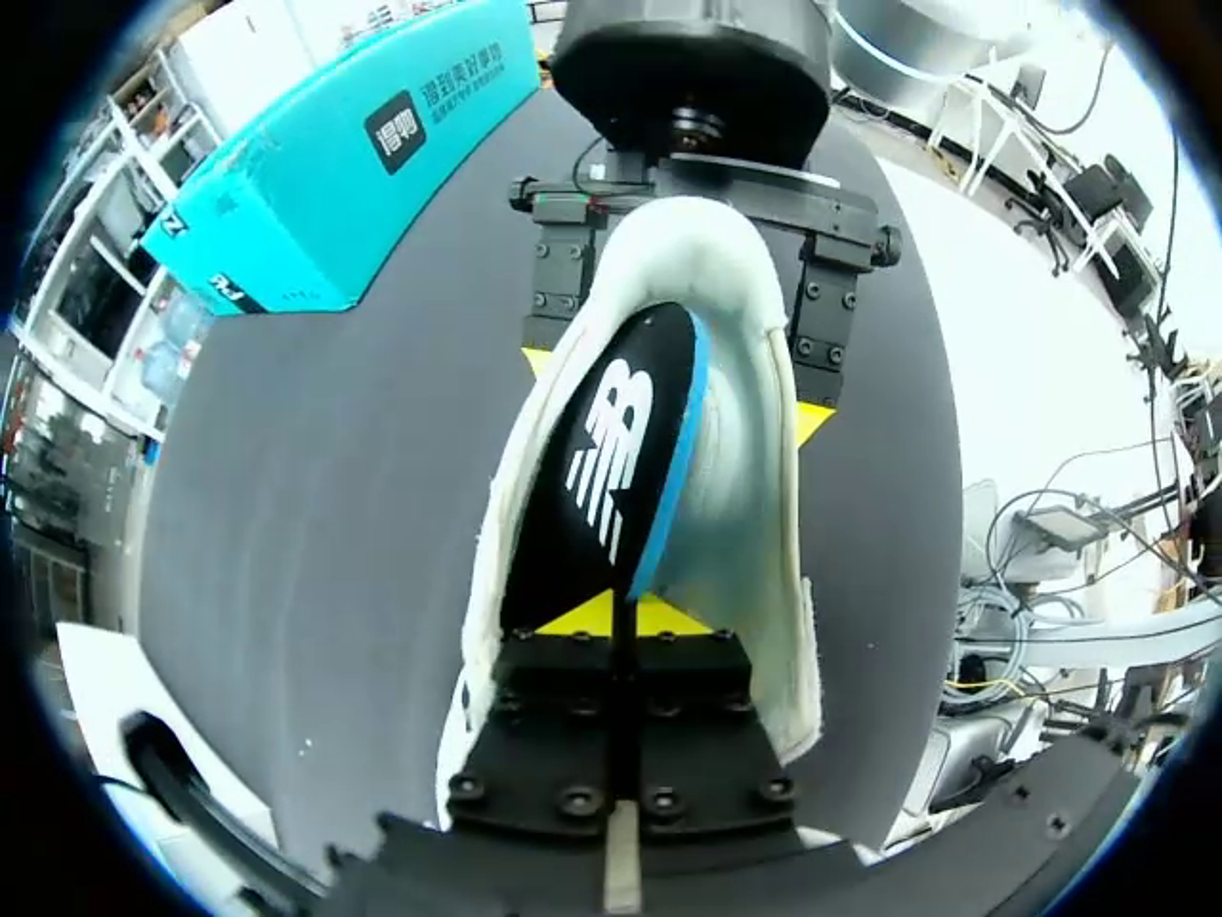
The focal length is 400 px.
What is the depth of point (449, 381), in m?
0.205
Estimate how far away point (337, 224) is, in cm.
18.5
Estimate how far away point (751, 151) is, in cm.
9.6
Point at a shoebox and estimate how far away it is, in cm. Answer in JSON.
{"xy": [371, 144], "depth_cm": 17.8}
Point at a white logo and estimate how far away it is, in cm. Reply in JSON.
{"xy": [625, 392], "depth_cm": 11.3}
